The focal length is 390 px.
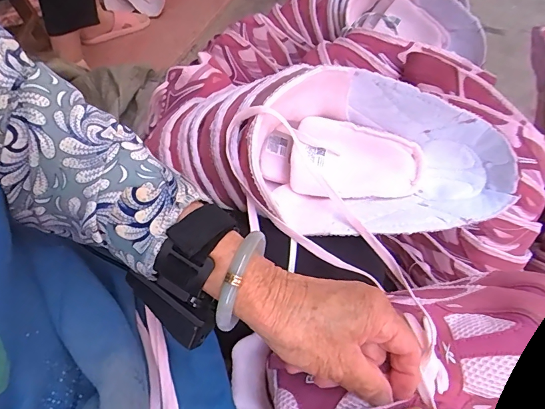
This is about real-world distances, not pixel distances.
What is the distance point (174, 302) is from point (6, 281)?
10.3cm

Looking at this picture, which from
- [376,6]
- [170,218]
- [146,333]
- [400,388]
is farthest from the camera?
[376,6]

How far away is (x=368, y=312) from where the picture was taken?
242 millimetres

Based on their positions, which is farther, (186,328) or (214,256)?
(186,328)

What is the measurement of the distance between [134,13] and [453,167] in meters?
1.33

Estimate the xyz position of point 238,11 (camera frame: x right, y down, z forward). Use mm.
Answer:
(-129, -741, 1514)

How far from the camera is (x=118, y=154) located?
244 millimetres

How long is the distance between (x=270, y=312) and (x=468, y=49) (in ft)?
1.90

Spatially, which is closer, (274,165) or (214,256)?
(214,256)

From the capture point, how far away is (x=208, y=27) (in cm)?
140.9

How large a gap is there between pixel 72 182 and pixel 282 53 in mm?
612

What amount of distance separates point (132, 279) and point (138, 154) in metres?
0.09

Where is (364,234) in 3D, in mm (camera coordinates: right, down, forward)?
(81, 27, 347)

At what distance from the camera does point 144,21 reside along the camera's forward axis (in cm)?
136.5

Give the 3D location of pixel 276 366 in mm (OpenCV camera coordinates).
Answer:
(3, 122, 297)

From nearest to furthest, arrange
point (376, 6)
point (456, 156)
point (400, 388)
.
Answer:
point (400, 388)
point (456, 156)
point (376, 6)

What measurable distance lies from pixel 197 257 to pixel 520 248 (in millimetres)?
492

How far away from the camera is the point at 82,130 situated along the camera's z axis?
0.777 feet

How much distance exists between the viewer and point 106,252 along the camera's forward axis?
31.2 centimetres

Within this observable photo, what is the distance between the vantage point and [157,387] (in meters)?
0.30

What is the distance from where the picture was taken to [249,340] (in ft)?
1.15

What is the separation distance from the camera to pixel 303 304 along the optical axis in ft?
0.78
